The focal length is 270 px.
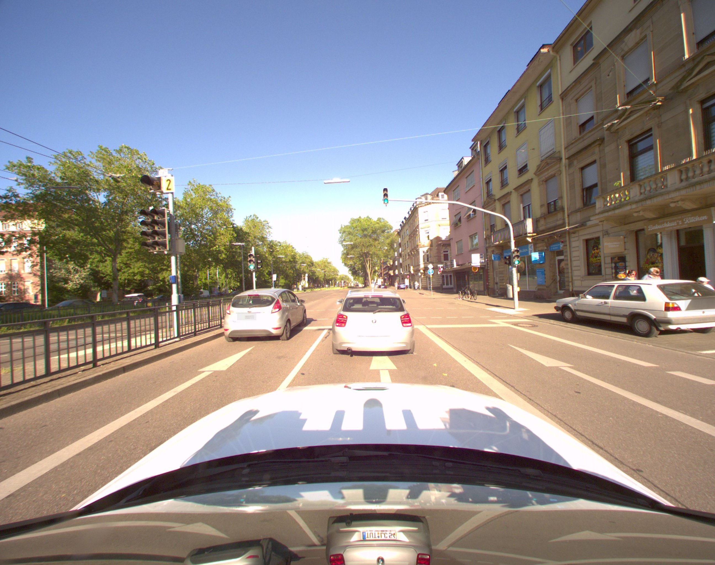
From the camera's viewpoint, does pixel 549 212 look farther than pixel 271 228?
No

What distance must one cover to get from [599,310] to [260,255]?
61.2 metres

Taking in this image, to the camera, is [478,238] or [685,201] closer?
[685,201]

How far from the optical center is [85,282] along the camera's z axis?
42.4 m

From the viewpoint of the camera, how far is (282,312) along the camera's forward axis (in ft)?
23.3

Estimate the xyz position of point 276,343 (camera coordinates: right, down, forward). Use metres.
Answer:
(-2.22, 1.59, 6.92)

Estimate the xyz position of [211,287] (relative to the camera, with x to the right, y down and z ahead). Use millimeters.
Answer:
(-42999, 1909, 76393)

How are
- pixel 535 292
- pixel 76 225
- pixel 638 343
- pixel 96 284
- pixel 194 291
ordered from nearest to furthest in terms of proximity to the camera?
pixel 638 343 < pixel 535 292 < pixel 76 225 < pixel 194 291 < pixel 96 284

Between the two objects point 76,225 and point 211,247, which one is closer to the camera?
point 76,225

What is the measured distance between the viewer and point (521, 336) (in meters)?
7.46

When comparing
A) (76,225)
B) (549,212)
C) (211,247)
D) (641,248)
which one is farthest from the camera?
(211,247)

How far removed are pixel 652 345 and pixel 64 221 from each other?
37.9 meters

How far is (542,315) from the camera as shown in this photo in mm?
11118

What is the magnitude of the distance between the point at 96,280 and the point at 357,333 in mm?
62871

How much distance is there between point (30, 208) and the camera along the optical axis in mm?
23313

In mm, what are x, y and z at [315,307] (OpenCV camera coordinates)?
(-3039, 1711, 17479)

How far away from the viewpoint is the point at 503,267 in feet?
70.8

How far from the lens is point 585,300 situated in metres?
8.63

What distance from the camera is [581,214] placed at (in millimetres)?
13745

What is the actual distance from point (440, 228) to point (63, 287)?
5843 centimetres

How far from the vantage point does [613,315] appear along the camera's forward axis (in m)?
7.72

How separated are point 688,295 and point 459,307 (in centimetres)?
999

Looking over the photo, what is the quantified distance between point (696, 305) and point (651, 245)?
6953 millimetres
